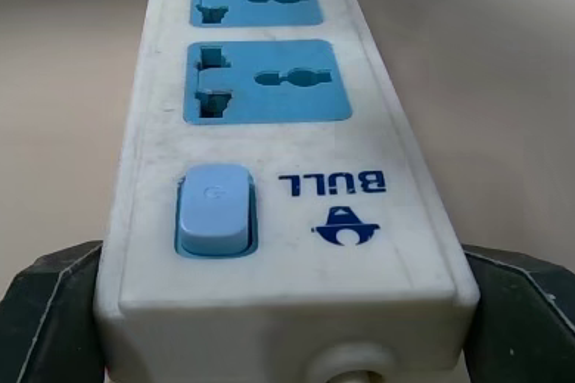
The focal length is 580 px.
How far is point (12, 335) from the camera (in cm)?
6.6
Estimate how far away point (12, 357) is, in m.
0.063
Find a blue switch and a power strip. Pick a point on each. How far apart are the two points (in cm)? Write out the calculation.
Blue switch: pixel (215, 198), depth ≈ 8.7 cm
Power strip: pixel (285, 257), depth ≈ 8.3 cm
Offset across the image ≈ 1.3 cm
Depth offset = 8.7 − 8.3 = 0.4 cm
Total distance = √(offset across the image² + depth offset²) = √(1.3² + 0.4²) = 1.4 cm
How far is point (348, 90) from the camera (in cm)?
11.4
